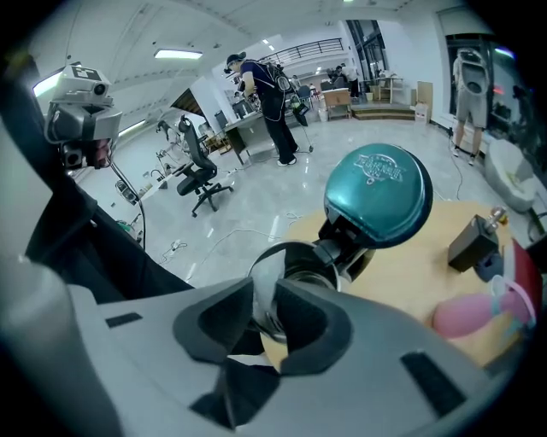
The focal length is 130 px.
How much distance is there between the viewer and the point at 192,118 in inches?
146.81

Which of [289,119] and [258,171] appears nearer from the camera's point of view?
[258,171]

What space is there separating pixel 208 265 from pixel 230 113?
4.394 metres

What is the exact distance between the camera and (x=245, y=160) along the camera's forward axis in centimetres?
253.1

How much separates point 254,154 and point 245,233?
2099mm

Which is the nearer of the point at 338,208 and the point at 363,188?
the point at 363,188

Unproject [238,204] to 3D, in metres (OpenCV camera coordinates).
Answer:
(-0.345, -0.159, 1.507)

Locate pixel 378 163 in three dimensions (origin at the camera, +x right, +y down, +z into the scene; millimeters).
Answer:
(80, -39, 73)

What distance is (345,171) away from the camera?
0.314ft

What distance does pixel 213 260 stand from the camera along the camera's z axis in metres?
1.071

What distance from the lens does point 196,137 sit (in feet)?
3.990

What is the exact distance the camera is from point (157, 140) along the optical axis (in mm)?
2784

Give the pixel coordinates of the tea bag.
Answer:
(263, 277)

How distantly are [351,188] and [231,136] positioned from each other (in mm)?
2608

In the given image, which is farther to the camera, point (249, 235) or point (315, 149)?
point (315, 149)

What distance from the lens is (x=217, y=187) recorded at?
195.6 cm

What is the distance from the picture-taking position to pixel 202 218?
1.593m

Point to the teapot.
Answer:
[302, 266]

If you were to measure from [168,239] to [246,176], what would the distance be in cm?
151.2
